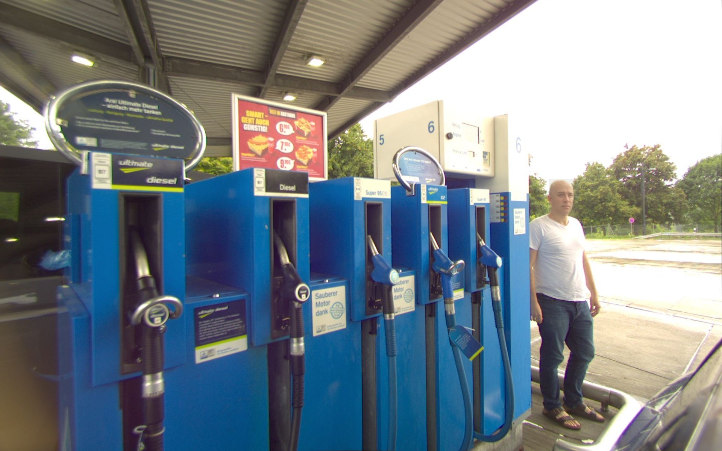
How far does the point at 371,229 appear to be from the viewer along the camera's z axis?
187 centimetres

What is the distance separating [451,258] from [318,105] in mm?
14948

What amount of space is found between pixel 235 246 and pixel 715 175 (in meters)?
65.3

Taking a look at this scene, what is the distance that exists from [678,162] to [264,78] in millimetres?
65589

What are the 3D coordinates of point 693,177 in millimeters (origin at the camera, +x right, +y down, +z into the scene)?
(45220, -5680, 49982)

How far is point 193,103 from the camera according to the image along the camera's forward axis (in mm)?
1069

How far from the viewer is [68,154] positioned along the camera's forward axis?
2.01 metres

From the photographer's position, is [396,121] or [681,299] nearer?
[396,121]

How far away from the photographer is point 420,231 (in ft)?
7.31

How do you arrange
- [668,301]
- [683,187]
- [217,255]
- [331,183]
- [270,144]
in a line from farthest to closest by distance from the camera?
[683,187] > [668,301] > [217,255] > [331,183] > [270,144]

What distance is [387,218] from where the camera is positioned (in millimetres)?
1803

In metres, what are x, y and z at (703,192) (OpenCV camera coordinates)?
(45.17, -3.59, 48.61)

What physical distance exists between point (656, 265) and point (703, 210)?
4875cm

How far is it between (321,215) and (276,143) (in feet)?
1.12

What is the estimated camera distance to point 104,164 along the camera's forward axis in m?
2.10

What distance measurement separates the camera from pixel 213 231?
215 centimetres

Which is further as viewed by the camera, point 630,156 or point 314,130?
point 630,156

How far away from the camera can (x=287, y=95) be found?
1.54 m

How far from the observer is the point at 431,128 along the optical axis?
1.91 m

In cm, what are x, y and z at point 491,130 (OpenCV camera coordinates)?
(76, -49, 209)

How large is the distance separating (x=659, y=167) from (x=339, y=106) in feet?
197

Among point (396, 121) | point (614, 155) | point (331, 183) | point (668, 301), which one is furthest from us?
point (614, 155)

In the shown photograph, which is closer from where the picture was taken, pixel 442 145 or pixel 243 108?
pixel 243 108
